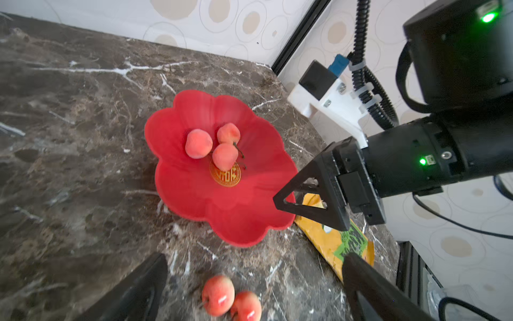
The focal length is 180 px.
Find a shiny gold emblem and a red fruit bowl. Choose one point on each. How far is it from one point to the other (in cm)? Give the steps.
Shiny gold emblem: pixel (227, 178), depth ≈ 31.0 cm
Red fruit bowl: pixel (239, 211), depth ≈ 28.4 cm
Difference in the image plane ≈ 5.1 cm
Depth difference = 31.0 - 28.4 = 2.6 cm
Straight-line distance = √(difference in the image plane² + depth difference²) = √(5.1² + 2.6²) = 5.7 cm
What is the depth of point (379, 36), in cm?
51.5
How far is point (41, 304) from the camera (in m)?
0.15
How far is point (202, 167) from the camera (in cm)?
29.5
